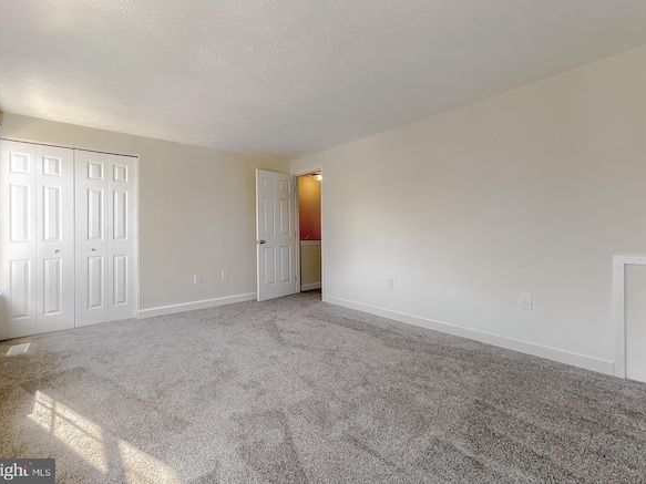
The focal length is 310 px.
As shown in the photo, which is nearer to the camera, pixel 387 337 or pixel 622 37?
pixel 622 37

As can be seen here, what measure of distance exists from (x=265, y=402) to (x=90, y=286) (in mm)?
2966

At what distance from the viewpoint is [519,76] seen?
7.95ft

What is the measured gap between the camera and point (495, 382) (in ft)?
6.86

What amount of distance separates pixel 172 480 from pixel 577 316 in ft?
9.39

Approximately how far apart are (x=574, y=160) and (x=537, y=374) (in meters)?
1.67

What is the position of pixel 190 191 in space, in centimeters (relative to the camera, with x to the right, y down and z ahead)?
(-184, -71, 429)

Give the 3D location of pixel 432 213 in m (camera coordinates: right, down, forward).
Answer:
(1.20, -0.31, 3.28)

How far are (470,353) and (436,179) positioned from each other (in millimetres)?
1760

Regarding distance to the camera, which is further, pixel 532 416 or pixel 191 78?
pixel 191 78

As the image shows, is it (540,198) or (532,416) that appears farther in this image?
(540,198)

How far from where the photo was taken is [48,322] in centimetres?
339

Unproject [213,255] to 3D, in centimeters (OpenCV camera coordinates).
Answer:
(-160, 19, 452)

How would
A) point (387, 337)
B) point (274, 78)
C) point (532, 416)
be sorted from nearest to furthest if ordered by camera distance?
point (532, 416) → point (274, 78) → point (387, 337)

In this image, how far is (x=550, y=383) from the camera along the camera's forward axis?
2065 millimetres

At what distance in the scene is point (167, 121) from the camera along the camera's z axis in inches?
132

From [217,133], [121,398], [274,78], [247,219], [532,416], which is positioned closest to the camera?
[532,416]

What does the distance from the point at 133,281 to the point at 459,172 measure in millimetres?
4036

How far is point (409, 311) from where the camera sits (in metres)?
3.54

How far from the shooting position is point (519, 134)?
2617 mm

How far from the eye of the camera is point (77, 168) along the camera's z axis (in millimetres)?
3541

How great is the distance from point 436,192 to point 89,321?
4204mm

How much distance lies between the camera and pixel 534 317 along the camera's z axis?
2.56 m
